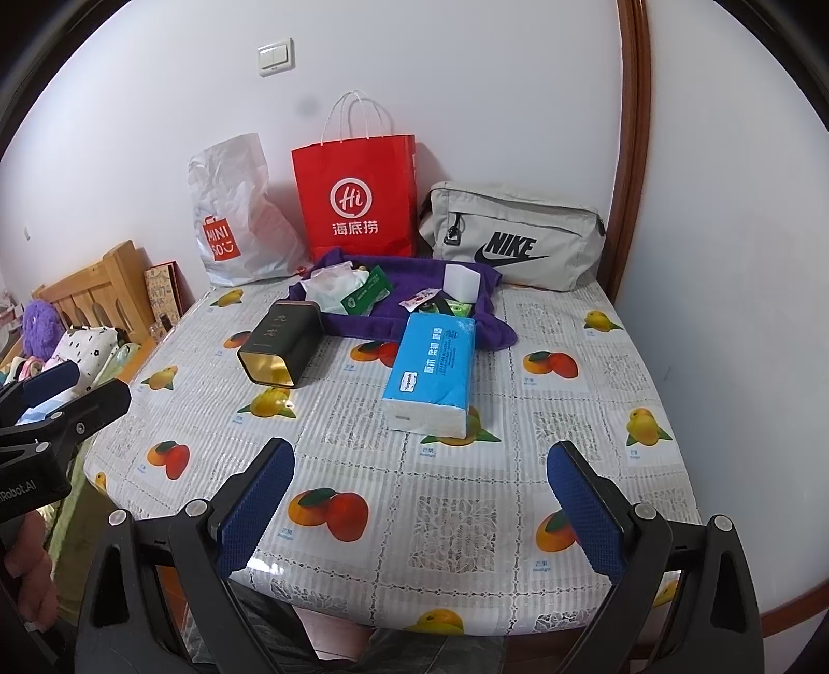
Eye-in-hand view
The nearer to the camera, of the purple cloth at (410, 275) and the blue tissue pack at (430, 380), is the blue tissue pack.
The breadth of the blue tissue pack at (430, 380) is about 9 centimetres.
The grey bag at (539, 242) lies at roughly 54 centimetres from the camera.
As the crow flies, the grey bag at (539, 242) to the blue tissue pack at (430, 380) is 38 centimetres.
